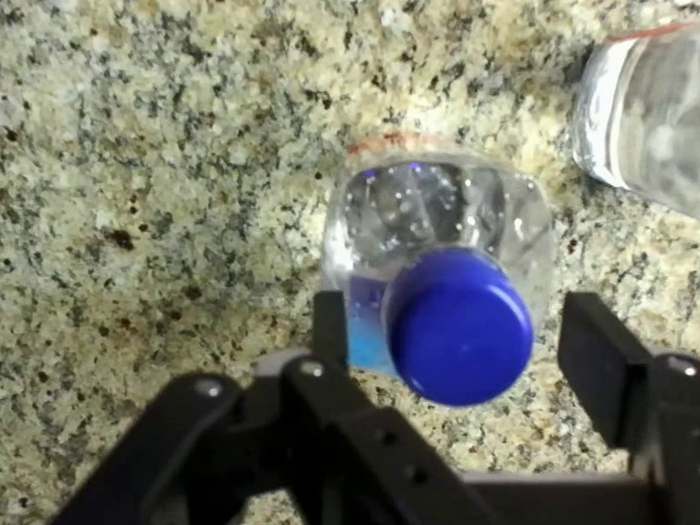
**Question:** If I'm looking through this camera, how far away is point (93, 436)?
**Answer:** Looking through the camera, point (93, 436) is about 342mm away.

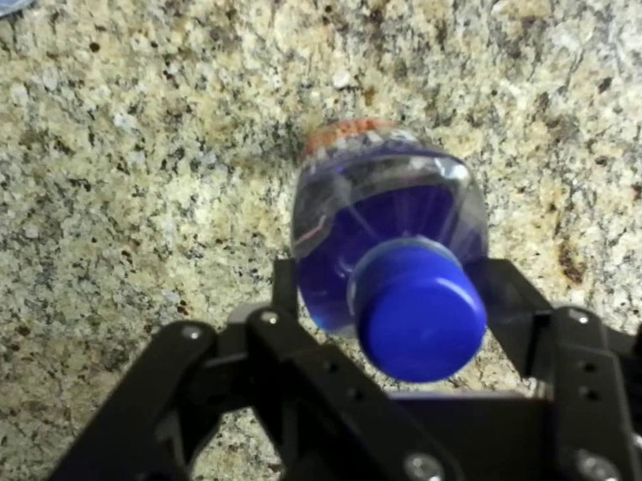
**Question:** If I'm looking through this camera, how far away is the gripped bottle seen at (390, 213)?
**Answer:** Looking through the camera, the gripped bottle seen at (390, 213) is about 149mm away.

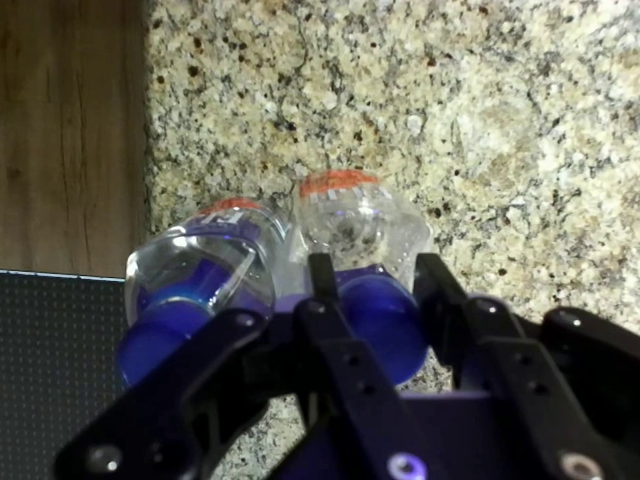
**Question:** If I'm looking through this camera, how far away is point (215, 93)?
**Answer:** Looking through the camera, point (215, 93) is about 310mm away.

